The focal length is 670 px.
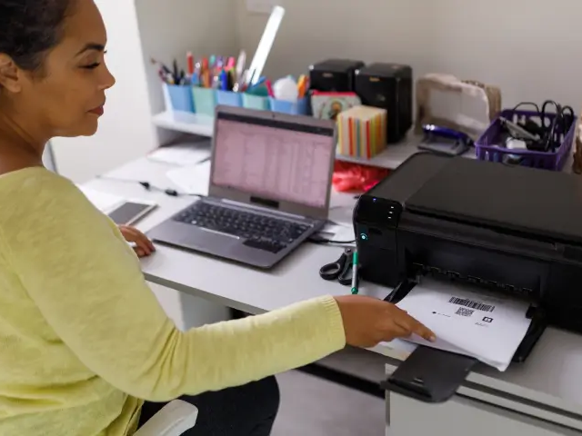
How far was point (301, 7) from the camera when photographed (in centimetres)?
199

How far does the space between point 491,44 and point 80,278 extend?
4.28 feet

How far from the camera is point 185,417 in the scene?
998 millimetres

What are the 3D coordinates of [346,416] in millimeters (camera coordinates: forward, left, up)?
(1869, -154, -555)

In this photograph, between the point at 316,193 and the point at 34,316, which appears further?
the point at 316,193

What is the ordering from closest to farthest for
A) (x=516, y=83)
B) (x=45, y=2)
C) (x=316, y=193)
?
(x=45, y=2)
(x=316, y=193)
(x=516, y=83)

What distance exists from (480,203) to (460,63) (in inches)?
29.9

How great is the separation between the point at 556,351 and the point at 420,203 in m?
0.33

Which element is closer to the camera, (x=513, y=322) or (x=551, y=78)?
(x=513, y=322)

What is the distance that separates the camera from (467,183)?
1248 millimetres

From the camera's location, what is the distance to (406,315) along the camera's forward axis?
1025 mm

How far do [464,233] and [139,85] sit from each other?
1.20 m

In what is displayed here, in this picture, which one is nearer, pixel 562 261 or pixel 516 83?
pixel 562 261

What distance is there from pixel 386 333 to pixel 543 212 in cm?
36

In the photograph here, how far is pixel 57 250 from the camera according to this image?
822 mm

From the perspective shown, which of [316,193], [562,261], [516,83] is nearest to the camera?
[562,261]

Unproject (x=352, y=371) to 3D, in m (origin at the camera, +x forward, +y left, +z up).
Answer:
(2.02, -0.18, -0.46)

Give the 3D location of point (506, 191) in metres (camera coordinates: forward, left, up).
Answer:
(1.20, -0.39, 0.05)

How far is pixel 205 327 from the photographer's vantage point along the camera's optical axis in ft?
3.05

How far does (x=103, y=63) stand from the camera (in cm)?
91

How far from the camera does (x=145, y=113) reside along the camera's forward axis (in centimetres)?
201

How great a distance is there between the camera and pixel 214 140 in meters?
1.60

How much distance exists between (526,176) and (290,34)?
1.02m
